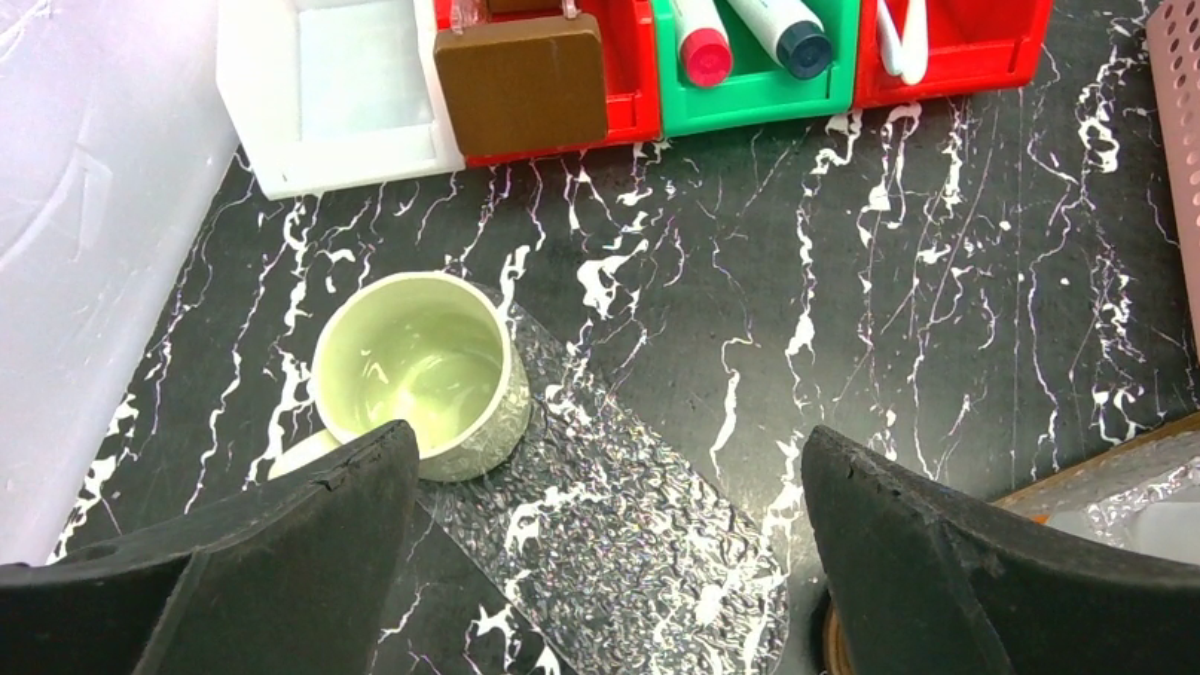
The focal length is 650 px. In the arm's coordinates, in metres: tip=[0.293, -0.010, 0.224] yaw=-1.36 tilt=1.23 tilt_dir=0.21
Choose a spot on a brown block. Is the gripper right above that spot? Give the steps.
Brown block: at (522, 66)
Where the gripper would land: (612, 529)
Error right in the picture ≈ -0.043 m
Error up in the picture ≈ 0.199 m
Picture right, in the arm's axes = (cos(yaw), sin(yaw)) = (cos(-1.36), sin(-1.36)) = (0.209, -0.978)
Picture up, in the arm's axes = (-sin(yaw), cos(yaw)) = (0.978, 0.209)
Move = error right * picture right + error up * picture up = -0.043 * (0.209, -0.978) + 0.199 * (0.978, 0.209) = (0.186, 0.084) m
New position = tip + move = (0.293, -0.010) + (0.186, 0.084) = (0.479, 0.074) m
Distance to move = sqrt(0.186^2 + 0.084^2) = 0.204 m
Lined up (within 0.02 m)? 0.204 >= 0.02, so no
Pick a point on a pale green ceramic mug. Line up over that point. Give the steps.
Pale green ceramic mug: at (418, 360)
Where the gripper would land: (612, 529)
Error right in the picture ≈ -0.106 m
Error up in the picture ≈ 0.087 m
Picture right, in the arm's axes = (cos(yaw), sin(yaw)) = (cos(-1.36), sin(-1.36)) = (0.209, -0.978)
Picture up, in the arm's axes = (-sin(yaw), cos(yaw)) = (0.978, 0.209)
Move = error right * picture right + error up * picture up = -0.106 * (0.209, -0.978) + 0.087 * (0.978, 0.209) = (0.063, 0.122) m
New position = tip + move = (0.293, -0.010) + (0.063, 0.122) = (0.356, 0.112) m
Distance to move = sqrt(0.063^2 + 0.122^2) = 0.137 m
Lined up before moving (within 0.02 m)? 0.137 >= 0.02, so no
